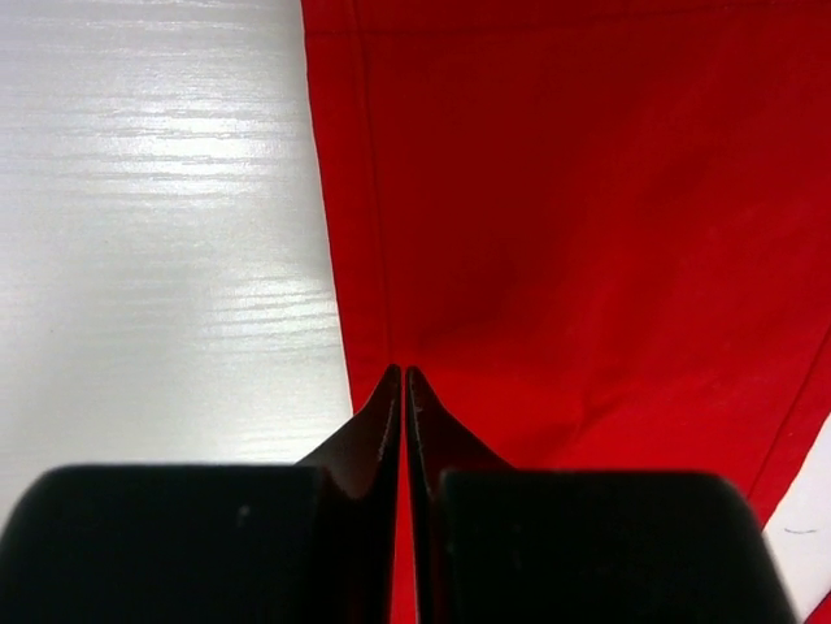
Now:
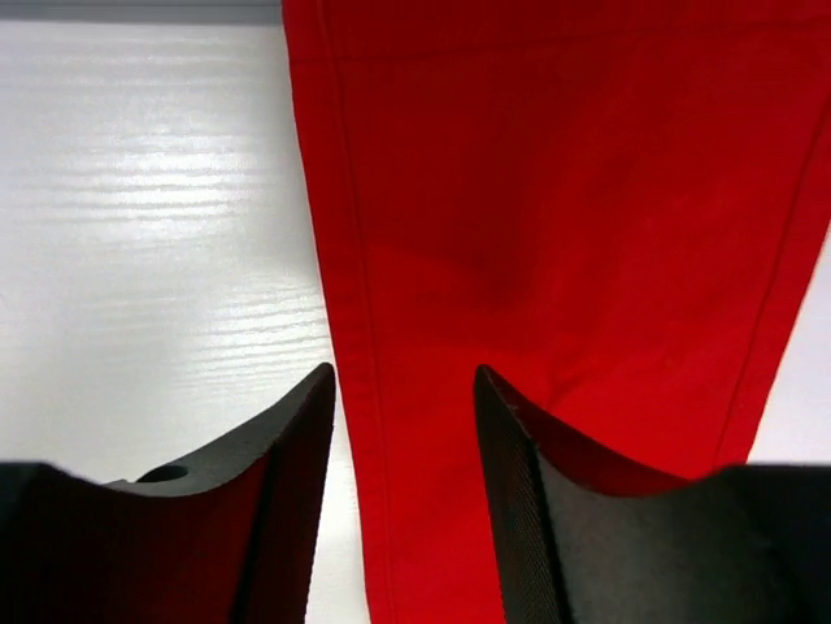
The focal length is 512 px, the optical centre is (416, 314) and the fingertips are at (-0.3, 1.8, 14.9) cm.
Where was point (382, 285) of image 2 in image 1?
[402, 294]
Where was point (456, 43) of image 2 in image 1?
[504, 17]
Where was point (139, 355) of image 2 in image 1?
[136, 357]
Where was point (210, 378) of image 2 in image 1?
[213, 384]
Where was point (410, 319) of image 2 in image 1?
[432, 333]
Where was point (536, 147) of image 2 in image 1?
[591, 144]
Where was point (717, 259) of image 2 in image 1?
[785, 278]
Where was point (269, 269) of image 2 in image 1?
[276, 271]
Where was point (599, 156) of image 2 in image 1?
[663, 157]
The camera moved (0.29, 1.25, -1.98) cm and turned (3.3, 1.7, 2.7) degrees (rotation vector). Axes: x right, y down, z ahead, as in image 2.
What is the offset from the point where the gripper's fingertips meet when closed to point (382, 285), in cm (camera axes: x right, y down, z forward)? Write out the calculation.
Same point in image 1: (402, 294)
Lens distortion: small
Without the rotation = (402, 294) rotated by (-3.3, -1.7, -2.7) degrees = (387, 325)
Disparity in y = 325 − 285 = 40 px
Pixels from centre = 325 − 314 = 11 px
Depth = (focal length × move down − pixels from centre × move ahead) ÷ disparity = (512 × 1.25 − 11 × (-1.98)) ÷ 40 = (640 − (-21.78)) ÷ 40 = 661.78 ÷ 40 = 16.5 cm
Right of the camera = (x − centre x) × depth ÷ focal length = (382 − 416) × 16.5 ÷ 512 = -1.1 cm
Down from the camera = (y − centre y) × depth ÷ focal length = (285 − 314) × 16.5 ÷ 512 = -0.9 cm
Offset = (right, down, depth) − fingertips = (-1.1, -0.9, 16.5) − (-0.3, 1.8, 14.9) = (-0.8, -2.7, 1.6) cm
Would closing now pinch that exact spot? no
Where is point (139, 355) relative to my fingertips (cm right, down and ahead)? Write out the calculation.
Same point in image 1: (136, 357)
Lens distortion: small
Without the rotation = (136, 357) rotated by (-3.3, -1.7, -2.7) degrees = (117, 402)
Disparity in y = 402 − 355 = 47 px
Pixels from centre = 402 − 314 = 88 px
Depth = (focal length × move down − pixels from centre × move ahead) ÷ disparity = (512 × 1.25 − 88 × (-1.98)) ÷ 47 = (640 − (-174.24)) ÷ 47 = 814.24 ÷ 47 = 17.3 cm
Right of the camera = (x − centre x) × depth ÷ focal length = (139 − 416) × 17.3 ÷ 512 = -9.4 cm
Down from the camera = (y − centre y) × depth ÷ focal length = (355 − 314) × 17.3 ÷ 512 = 1.4 cm
Offset = (right, down, depth) − fingertips = (-9.4, 1.4, 17.3) − (-0.3, 1.8, 14.9) = (-9.1, -0.4, 2.4) cm
Would closing now pinch that exact spot? no
